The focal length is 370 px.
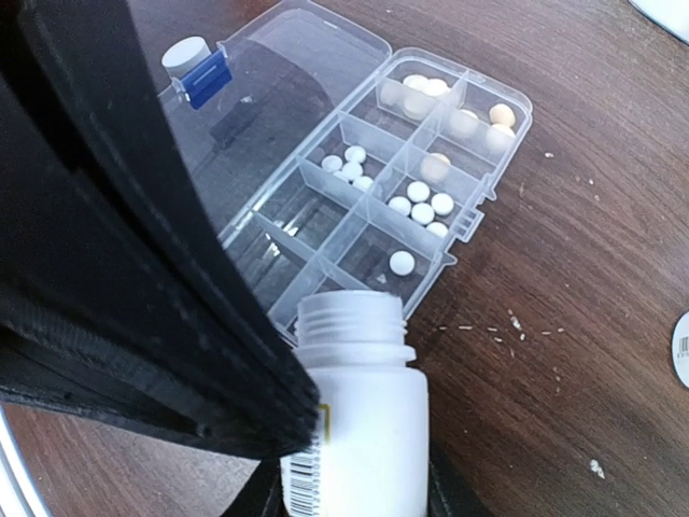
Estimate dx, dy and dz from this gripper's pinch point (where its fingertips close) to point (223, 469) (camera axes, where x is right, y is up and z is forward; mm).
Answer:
(-45, -18, 13)

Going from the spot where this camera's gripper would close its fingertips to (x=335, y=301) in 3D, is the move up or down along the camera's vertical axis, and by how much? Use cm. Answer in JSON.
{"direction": "up", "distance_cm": 4.5}

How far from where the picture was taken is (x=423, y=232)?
12.2 cm

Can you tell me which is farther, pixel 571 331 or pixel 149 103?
pixel 571 331

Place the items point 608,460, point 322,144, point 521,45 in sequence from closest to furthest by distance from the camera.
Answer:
1. point 608,460
2. point 322,144
3. point 521,45

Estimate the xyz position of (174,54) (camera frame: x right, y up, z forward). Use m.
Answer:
(-0.103, 0.118, 0.175)

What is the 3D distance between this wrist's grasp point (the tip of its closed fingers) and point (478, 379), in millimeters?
45

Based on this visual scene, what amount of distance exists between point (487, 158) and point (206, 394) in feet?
0.441

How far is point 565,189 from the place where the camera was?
129 millimetres

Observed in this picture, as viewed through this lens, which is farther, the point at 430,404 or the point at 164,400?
the point at 430,404

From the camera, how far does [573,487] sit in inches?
3.52

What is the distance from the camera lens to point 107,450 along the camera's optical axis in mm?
110

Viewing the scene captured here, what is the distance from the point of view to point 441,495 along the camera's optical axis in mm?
64

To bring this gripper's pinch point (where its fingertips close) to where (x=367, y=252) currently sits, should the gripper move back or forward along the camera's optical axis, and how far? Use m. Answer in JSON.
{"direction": "forward", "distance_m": 0.036}

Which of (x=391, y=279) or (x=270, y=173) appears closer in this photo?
(x=391, y=279)

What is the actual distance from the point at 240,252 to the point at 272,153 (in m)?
0.048

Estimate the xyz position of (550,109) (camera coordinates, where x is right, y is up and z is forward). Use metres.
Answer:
(0.095, 0.069, 0.145)

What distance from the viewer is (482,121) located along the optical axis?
5.59 inches

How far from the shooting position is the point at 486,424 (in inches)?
4.04

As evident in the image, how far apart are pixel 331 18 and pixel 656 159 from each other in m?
0.195

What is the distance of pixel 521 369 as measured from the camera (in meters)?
0.108

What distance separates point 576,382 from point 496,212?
0.069m

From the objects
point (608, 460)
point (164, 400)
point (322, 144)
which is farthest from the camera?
point (322, 144)

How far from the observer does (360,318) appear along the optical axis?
2.83 inches

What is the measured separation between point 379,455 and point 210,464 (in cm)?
8.0

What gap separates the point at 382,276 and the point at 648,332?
0.106 meters

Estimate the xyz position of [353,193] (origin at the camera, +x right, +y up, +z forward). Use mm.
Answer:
(1, 23, 131)
